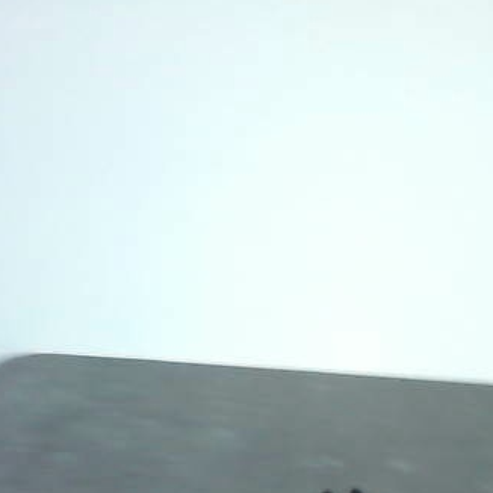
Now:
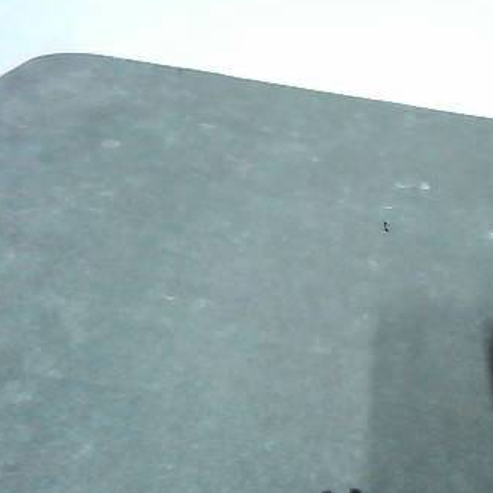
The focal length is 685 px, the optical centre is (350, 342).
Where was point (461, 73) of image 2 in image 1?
[360, 346]
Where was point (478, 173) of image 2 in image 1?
[378, 441]
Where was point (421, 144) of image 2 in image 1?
[329, 415]
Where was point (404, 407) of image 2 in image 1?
out of view
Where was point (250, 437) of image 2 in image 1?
out of view
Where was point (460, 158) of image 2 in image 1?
[363, 425]
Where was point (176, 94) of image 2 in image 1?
[117, 389]
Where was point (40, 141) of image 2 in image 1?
[0, 463]
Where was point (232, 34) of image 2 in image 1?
[165, 330]
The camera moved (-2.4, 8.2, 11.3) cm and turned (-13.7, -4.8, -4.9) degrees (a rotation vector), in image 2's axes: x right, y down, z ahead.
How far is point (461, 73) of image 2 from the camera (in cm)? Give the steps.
In image 1: (360, 346)
Lens distortion: small
With the camera's turn undone = (360, 346) rotated by (13.7, 4.8, 4.9) degrees = (426, 182)
Disparity in y = 182 - 73 = 109 px
Pixels from centre = 182 - 342 = -160 px
Depth = (focal length × move down - pixels from centre × move ahead) / disparity = (685 × 8.2 - (-160) × 11.3) / 109 = (5617 - (-1808)) / 109 = 7425 / 109 = 68.1 cm
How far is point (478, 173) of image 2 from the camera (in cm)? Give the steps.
In image 1: (378, 441)
Lens distortion: small
With the camera's turn undone = (378, 441) rotated by (13.7, 4.8, 4.9) degrees = (434, 281)
Disparity in y = 281 - 173 = 108 px
Pixels from centre = 281 - 342 = -61 px
Depth = (focal length × move down - pixels from centre × move ahead) / disparity = (685 × 8.2 - (-61) × 11.3) / 108 = (5617 - (-689.3)) / 108 = 6306.3 / 108 = 58.4 cm
